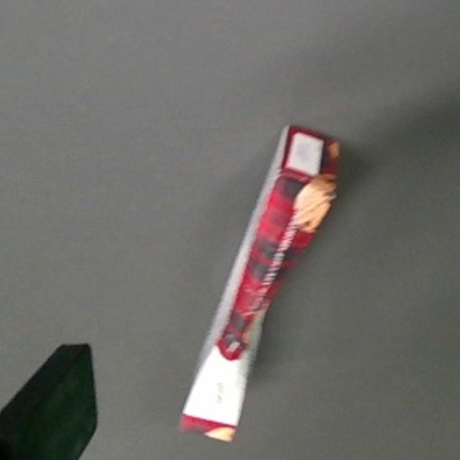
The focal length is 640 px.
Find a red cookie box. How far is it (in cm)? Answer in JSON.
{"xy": [265, 276], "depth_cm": 42.4}
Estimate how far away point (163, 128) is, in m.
0.479
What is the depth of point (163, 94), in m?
0.467
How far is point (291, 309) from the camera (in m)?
0.553
